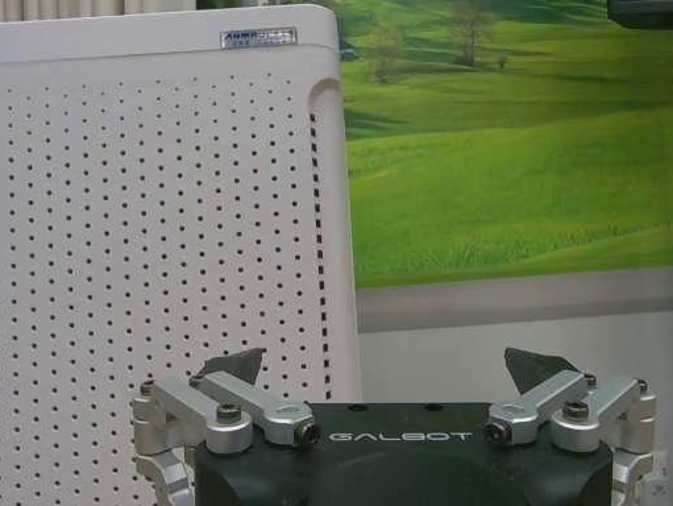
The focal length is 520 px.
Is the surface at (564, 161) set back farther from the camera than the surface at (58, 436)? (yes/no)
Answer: yes
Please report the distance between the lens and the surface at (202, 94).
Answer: 0.482 m
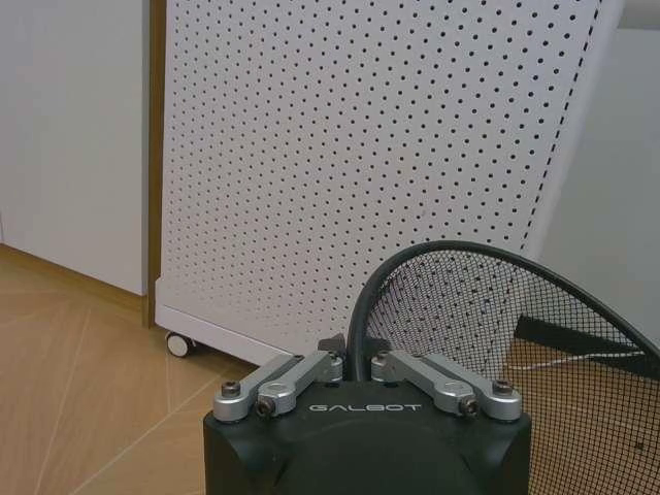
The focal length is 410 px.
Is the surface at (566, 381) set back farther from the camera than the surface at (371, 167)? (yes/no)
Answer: yes
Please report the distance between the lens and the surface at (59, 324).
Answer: 0.769 m
